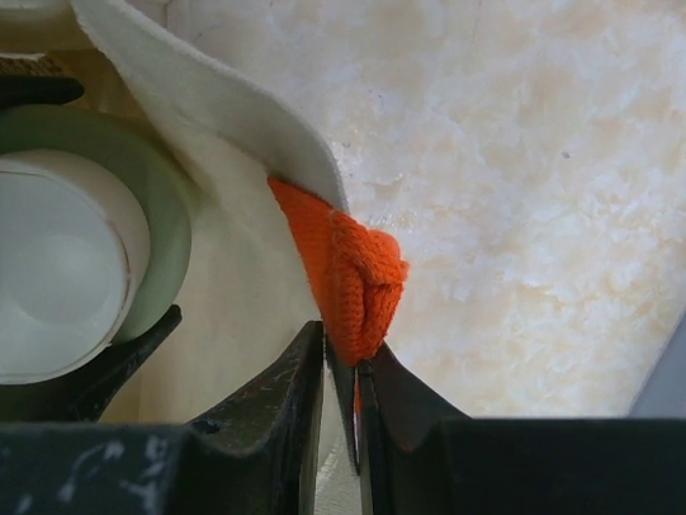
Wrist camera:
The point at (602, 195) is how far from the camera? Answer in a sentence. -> It's roughly 359 millimeters from the lens.
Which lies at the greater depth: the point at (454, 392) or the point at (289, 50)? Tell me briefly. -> Looks like the point at (454, 392).
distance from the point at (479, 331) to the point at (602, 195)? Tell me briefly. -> About 135 millimeters.
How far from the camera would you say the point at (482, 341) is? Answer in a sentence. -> Its depth is about 388 millimeters.
